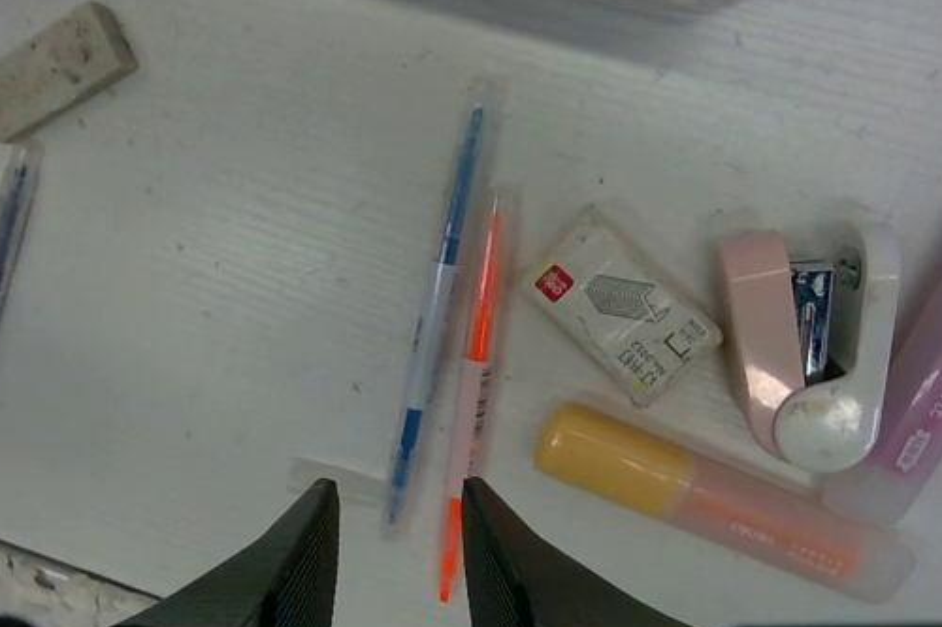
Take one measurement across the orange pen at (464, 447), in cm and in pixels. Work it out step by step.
True size ≈ 14.1 cm
Endpoints: (441, 599), (504, 191)
Size in pixels = √((504 - 441)² + (599 - 191)²) = 413 px
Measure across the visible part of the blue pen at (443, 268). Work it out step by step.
True size ≈ 14.0 cm
Endpoints: (390, 524), (478, 105)
Size in pixels = √((478 - 390)² + (524 - 105)²) = 428 px
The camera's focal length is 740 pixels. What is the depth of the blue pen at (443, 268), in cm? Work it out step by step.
Depth = focal length × true size / size in pixels = 740 × 14.0 / 428 = 24.2 cm
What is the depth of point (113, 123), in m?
0.236
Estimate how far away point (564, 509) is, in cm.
24.8
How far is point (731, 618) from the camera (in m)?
0.249
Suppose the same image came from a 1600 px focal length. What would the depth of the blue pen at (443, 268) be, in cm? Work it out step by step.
Depth = focal length × true size / size in pixels = 1600 × 14.0 / 428 = 52.3 cm
